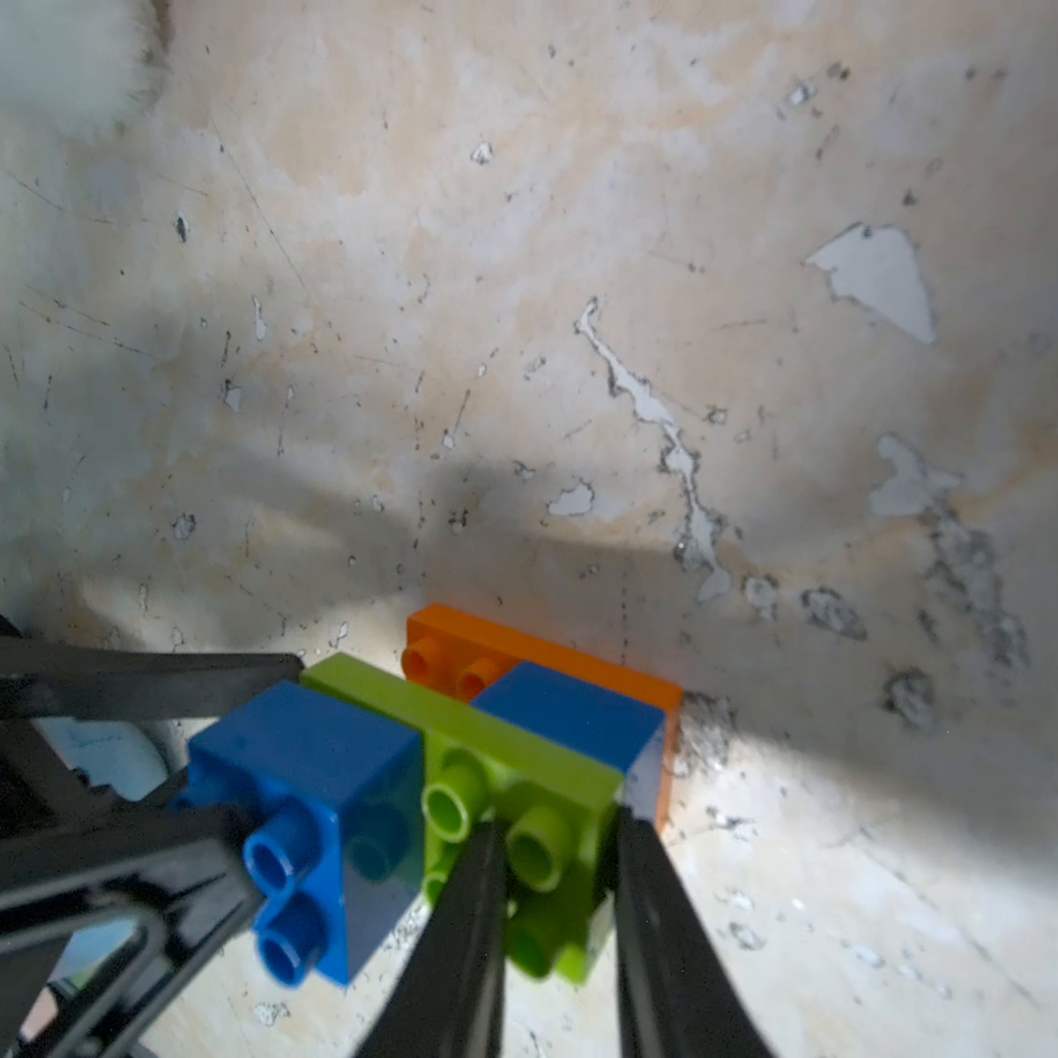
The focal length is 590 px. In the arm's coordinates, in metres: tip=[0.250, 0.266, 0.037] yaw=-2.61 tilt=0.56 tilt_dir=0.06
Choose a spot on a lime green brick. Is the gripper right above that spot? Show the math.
Lime green brick: at (498, 773)
Spot straight below the gripper: (546, 854)
Offset right in the picture ≈ -0.003 m
Offset up in the picture ≈ 0.017 m
Picture right, in the arm's axes = (cos(yaw), sin(yaw)) = (cos(-2.61), sin(-2.61)) = (-0.862, -0.507)
Picture up, in the arm's axes = (-sin(yaw), cos(yaw)) = (0.507, -0.862)
Move = offset right × picture right + offset up × picture up = -0.003 × (-0.862, -0.507) + 0.017 × (0.507, -0.862) = (0.011, -0.013) m
Target = tip + move = (0.250, 0.266) + (0.011, -0.013) = (0.261, 0.253) m
Length of the move = √(0.011² + (-0.013)²) = 0.017 m
Lined up (within 0.02 m)? 0.017 < 0.02, so yes
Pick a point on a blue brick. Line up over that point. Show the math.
Blue brick: at (604, 725)
Spot straight below the gripper: (546, 854)
Offset right in the picture ≈ 0.006 m
Offset up in the picture ≈ 0.018 m
Picture right, in the arm's axes = (cos(yaw), sin(yaw)) = (cos(-2.61), sin(-2.61)) = (-0.862, -0.507)
Picture up, in the arm's axes = (-sin(yaw), cos(yaw)) = (0.507, -0.862)
Move = offset right × picture right + offset up × picture up = 0.006 × (-0.862, -0.507) + 0.018 × (0.507, -0.862) = (0.004, -0.019) m
Target = tip + move = (0.250, 0.266) + (0.004, -0.019) = (0.254, 0.247) m
Length of the move = √(0.004² + (-0.019)²) = 0.019 m
Lined up to begin with (within 0.02 m)? 0.019 < 0.02, so yes
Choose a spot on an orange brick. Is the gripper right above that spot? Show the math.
Orange brick: at (463, 651)
Spot straight below the gripper: (546, 854)
Offset right in the picture ≈ -0.031 m
Offset up in the picture ≈ 0.017 m
Picture right, in the arm's axes = (cos(yaw), sin(yaw)) = (cos(-2.61), sin(-2.61)) = (-0.862, -0.507)
Picture up, in the arm's axes = (-sin(yaw), cos(yaw)) = (0.507, -0.862)
Move = offset right × picture right + offset up × picture up = -0.031 × (-0.862, -0.507) + 0.017 × (0.507, -0.862) = (0.035, 0.001) m
Target = tip + move = (0.250, 0.266) + (0.035, 0.001) = (0.285, 0.267) m
Length of the move = √(0.035² + 0.001²) = 0.035 m
Lined up (within 0.02 m)? 0.035 ≥ 0.02, so no
